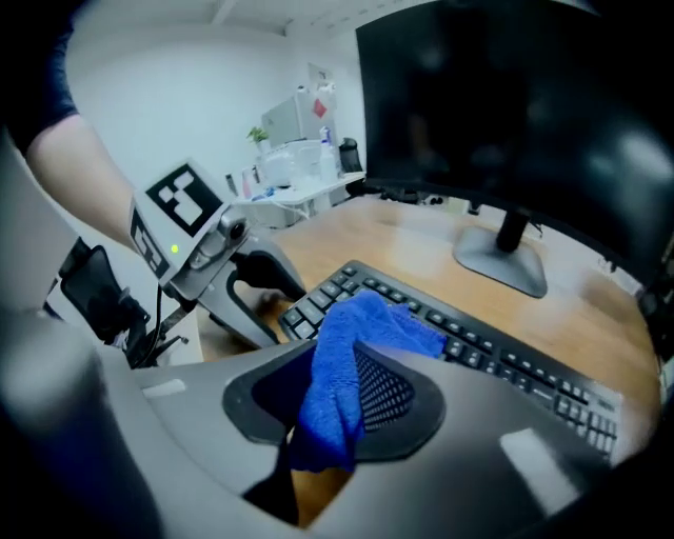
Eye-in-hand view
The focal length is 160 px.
Please tell me the depth of the keys located at <473, 348> as seen from the camera. -> 0.110 meters
i need the depth for the surface at <368, 156> -> 0.302 meters
Depth comparison between the surface at <281, 172> and the surface at <199, 221>: which is farther? -> The surface at <281, 172>
Give me the depth of the surface at <442, 170>. -> 0.213 meters
From where this photo was taken, how far away is the surface at <475, 255>? -> 0.229 meters
The keys located at <473, 348> from the surface at <282, 151>, distance? -> 1.109 meters
Check: the surface at <321, 354> nearer than 0.06 meters to camera? -> No
